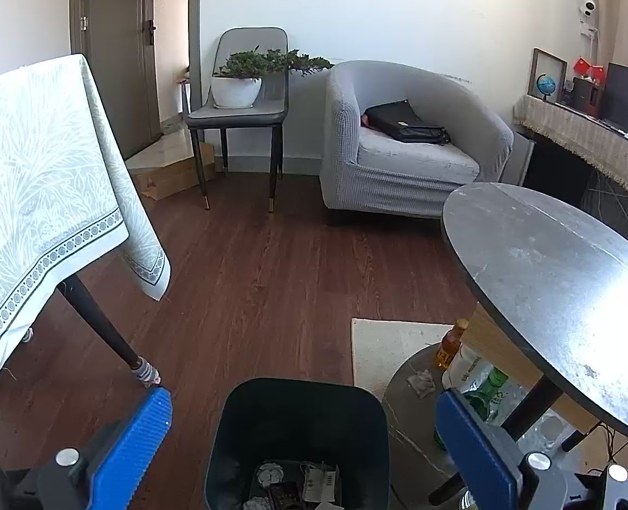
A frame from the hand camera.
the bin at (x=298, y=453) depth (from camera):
565 millimeters
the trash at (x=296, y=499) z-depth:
477 millimeters
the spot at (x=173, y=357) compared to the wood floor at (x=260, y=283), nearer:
The spot at (x=173, y=357)
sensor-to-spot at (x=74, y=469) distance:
52 millimeters
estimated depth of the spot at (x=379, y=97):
1434 millimeters
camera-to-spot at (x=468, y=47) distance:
1348 millimeters
